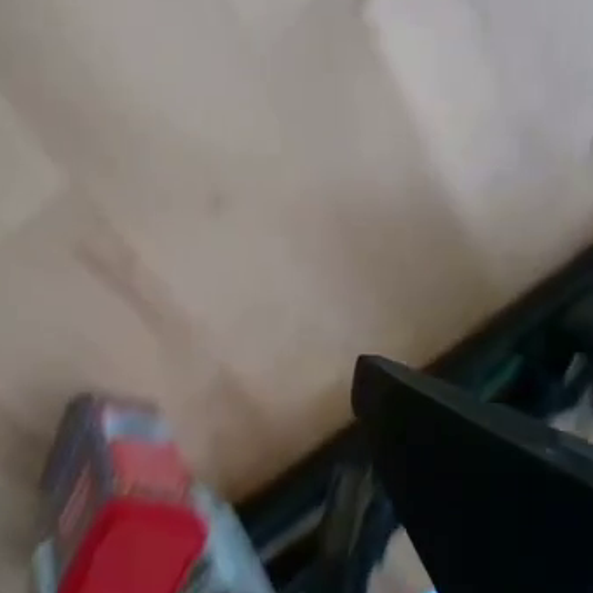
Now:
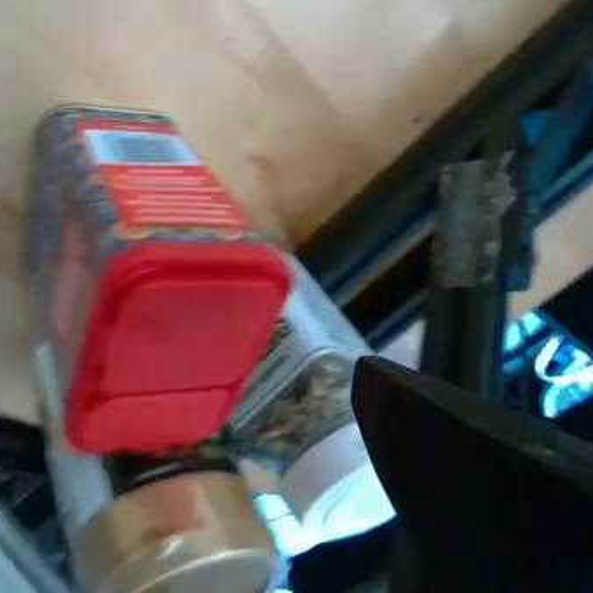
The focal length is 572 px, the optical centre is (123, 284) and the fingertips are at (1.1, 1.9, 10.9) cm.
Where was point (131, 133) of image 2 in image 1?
[131, 414]
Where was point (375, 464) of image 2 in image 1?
out of view
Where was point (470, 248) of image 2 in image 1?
[344, 530]
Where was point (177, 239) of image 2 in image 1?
[146, 495]
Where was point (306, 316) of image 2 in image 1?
[225, 559]
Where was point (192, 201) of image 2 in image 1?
[159, 469]
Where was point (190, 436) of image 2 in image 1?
out of view
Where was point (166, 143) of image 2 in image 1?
[151, 424]
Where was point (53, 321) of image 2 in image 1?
[58, 527]
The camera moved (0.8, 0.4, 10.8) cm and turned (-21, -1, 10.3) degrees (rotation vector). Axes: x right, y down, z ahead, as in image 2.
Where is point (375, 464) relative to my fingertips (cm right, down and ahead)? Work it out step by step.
In image 1: out of view, so can't triangulate
Depth by eye: about 10.7 cm
Right of the camera = (x - centre x) * depth / focal length = (375 - 123) * 10.7 / 572 = 4.7 cm
Down from the camera = (y - centre y) * depth / focal length = (464 - 284) * 10.7 / 572 = 3.4 cm
From the fingertips = (right, down, depth) - fingertips = (4.7, 3.4, 10.7) - (1.1, 1.9, 10.9) = (3.6, 1.5, -0.2) cm
Would closing now pinch that exact spot? maybe
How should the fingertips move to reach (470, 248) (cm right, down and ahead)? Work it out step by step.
In image 1: (344, 530)
Lens distortion: small
Corrected for the turn = (344, 530) rotated by (21, 1, -10.3) degrees = (359, 268)
Parallax in x = 359 - 470 = -111 px
Pixels from centre = 359 - 123 = 236 px
Depth = (focal length * move right - pixels from centre * move ahead) / parallax = (572 * 0.8 - 236 * 10.8) / (-111) = (457.6 - 2548.8) / (-111) = -2091.2 / (-111) = 18.8 cm
Right of the camera = (x - centre x) * depth / focal length = (470 - 123) * 18.8 / 572 = 11.4 cm
Down from the camera = (y - centre y) * depth / focal length = (248 - 284) * 18.8 / 572 = -1.2 cm
From the fingertips = (right, down, depth) - fingertips = (11.4, -1.2, 18.8) - (1.1, 1.9, 10.9) = (10.3, -3.1, 7.9) cm
Would closing now pinch that exact spot? no
